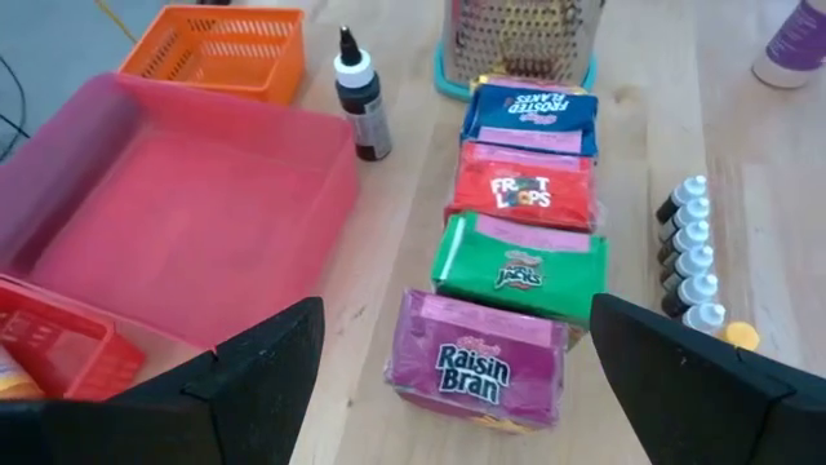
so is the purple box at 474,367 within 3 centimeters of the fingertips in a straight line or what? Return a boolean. false
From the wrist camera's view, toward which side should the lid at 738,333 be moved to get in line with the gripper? left
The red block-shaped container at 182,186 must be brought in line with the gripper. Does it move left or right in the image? right
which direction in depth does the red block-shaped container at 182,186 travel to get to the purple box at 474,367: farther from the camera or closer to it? closer
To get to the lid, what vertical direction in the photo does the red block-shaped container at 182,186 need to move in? down
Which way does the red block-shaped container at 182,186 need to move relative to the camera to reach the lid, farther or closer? closer
